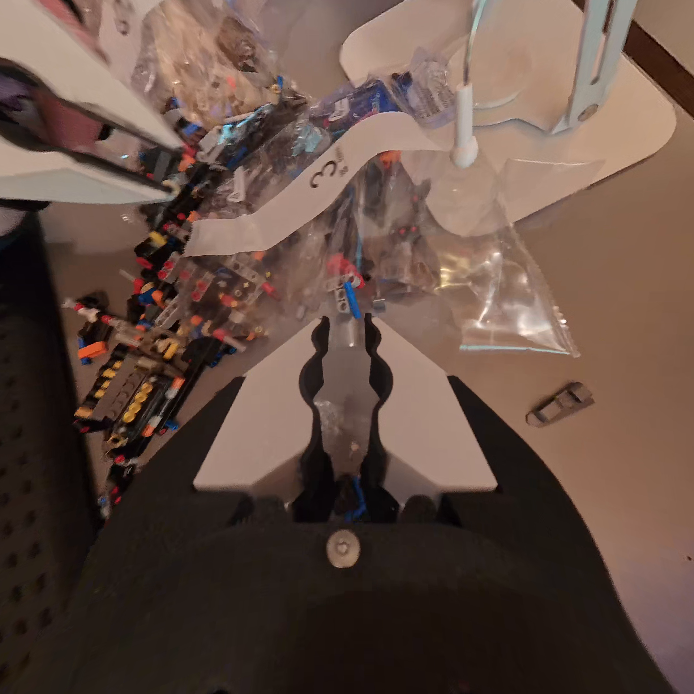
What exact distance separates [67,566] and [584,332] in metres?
0.38

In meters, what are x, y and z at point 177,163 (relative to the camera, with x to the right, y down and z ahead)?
(-0.138, -0.149, 0.237)

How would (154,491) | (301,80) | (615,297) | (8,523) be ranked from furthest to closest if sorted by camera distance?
(301,80)
(8,523)
(615,297)
(154,491)

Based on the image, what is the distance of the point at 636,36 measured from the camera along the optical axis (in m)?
0.21

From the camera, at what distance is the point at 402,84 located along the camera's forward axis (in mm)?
226

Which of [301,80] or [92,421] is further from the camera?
[301,80]

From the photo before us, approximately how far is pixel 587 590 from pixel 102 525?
0.30 m

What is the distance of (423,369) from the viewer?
0.318ft

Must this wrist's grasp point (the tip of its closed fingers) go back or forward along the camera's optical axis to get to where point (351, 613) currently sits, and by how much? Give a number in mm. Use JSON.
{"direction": "back", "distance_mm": 110}

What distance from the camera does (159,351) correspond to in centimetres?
22.5

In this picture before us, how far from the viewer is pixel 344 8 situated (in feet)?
0.88

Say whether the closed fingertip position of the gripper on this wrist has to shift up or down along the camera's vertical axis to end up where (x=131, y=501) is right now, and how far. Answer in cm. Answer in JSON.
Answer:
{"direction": "down", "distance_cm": 4.6}

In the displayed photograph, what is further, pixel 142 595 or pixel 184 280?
pixel 184 280

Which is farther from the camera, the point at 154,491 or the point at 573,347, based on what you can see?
the point at 573,347

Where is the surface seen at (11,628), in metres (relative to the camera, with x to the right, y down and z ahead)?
(-0.226, 0.190, 0.197)

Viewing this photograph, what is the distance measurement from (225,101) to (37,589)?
37.3 centimetres

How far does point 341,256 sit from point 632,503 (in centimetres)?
22.8

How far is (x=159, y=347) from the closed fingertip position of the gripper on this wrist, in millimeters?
161

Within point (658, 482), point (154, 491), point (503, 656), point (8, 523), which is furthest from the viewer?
point (8, 523)

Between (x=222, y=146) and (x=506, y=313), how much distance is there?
251mm

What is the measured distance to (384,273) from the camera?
0.670ft

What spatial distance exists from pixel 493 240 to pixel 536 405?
0.365 feet

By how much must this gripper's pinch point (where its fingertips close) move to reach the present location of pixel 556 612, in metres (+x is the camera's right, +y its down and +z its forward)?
(0.030, 0.054, -0.110)

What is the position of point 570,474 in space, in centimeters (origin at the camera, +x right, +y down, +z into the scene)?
(13.2, 7.5, 17.2)

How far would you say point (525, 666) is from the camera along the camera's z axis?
0.125 ft

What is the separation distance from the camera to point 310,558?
0.05 meters

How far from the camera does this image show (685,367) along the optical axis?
0.17 m
